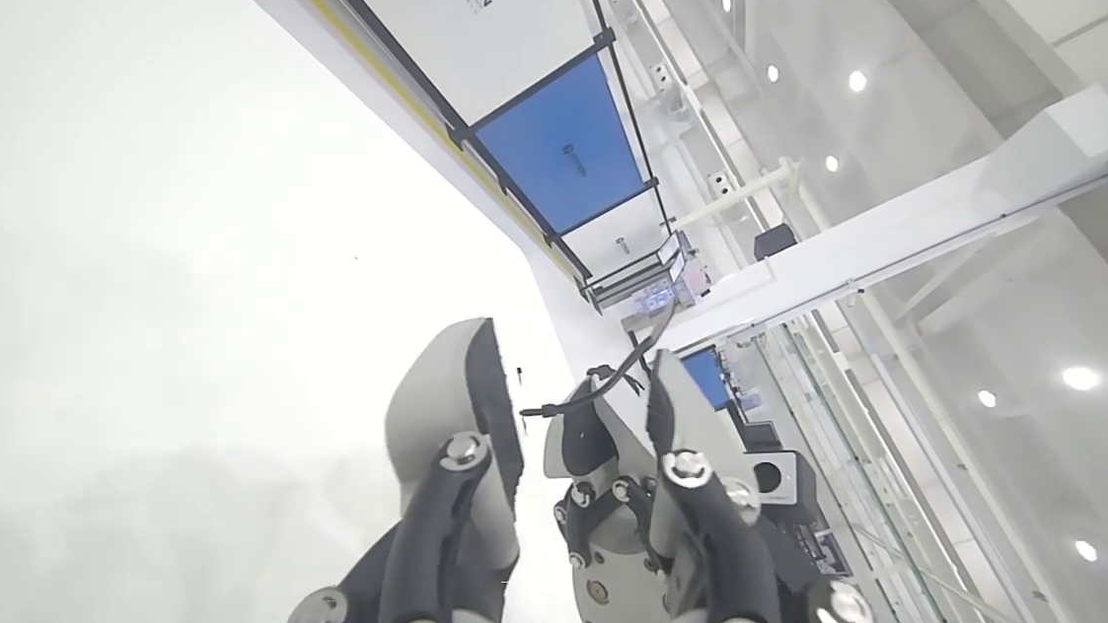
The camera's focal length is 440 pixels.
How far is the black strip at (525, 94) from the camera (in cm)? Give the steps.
True span ≈ 71.9 cm
Edge pixels: (472, 133), (613, 33)
Span in the image = √((613 - 472)² + (133 - 33)²) = 173 px
Distance = focal length · true span / span in the image = 440 · 71.9 / 173 = 182.9 cm
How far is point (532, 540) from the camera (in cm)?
38.2
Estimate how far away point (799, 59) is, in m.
3.941
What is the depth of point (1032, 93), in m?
2.640
